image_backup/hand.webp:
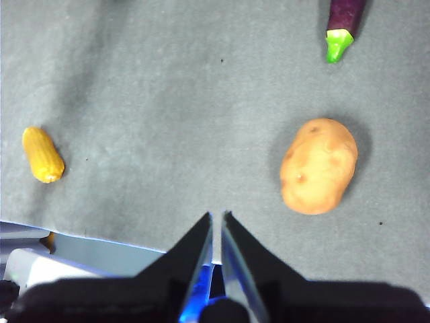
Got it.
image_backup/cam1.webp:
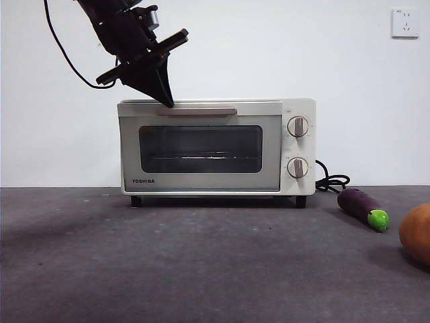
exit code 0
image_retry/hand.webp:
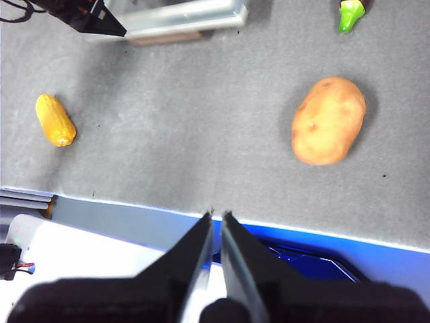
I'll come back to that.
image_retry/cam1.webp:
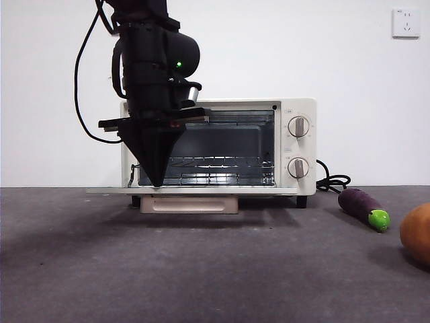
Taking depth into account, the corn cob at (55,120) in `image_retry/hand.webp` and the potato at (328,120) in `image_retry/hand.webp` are 452 mm apart.
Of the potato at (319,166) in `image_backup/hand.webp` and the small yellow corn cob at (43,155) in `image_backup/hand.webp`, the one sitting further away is the small yellow corn cob.
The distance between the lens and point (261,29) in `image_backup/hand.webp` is 383 mm.
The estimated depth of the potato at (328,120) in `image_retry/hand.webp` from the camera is 284 mm.
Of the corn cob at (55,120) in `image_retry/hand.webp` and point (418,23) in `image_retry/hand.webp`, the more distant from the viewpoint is the corn cob at (55,120) in `image_retry/hand.webp`.
